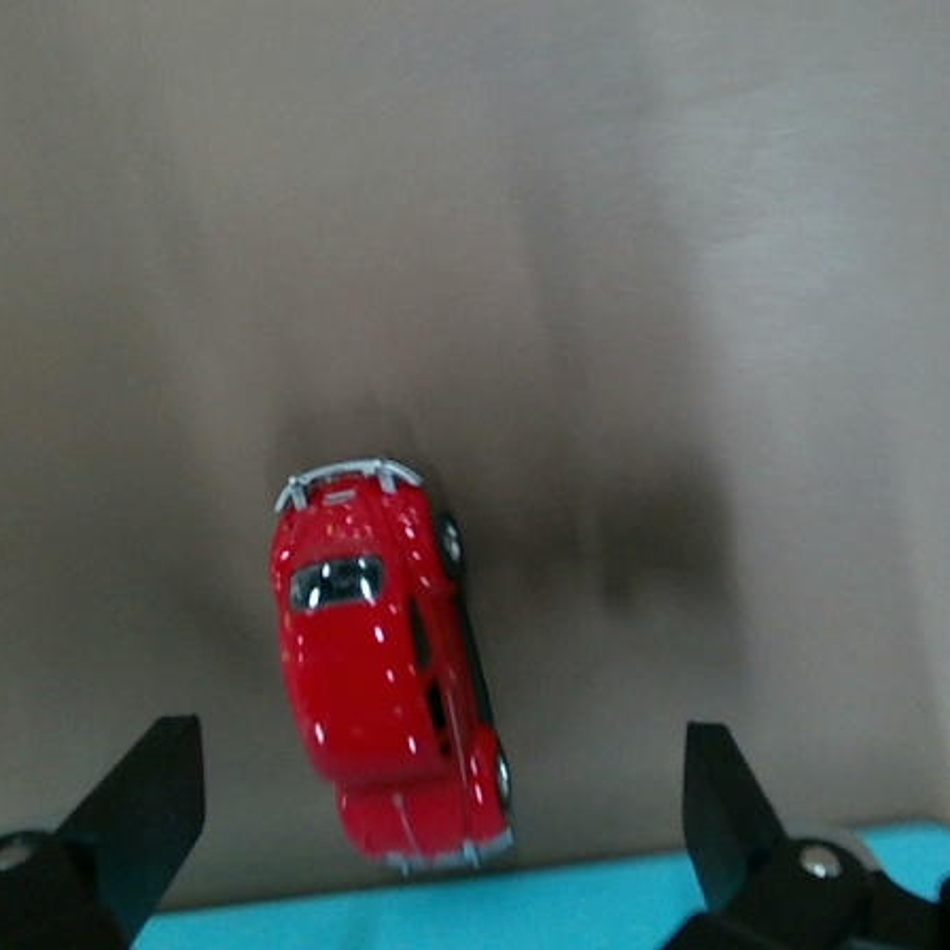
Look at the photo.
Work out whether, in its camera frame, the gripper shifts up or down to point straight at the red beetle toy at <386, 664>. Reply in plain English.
Looks like up.
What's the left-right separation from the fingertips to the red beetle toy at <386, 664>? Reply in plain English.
About 0.015m left.
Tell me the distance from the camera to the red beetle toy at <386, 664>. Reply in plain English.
Somewhere near 0.178m.
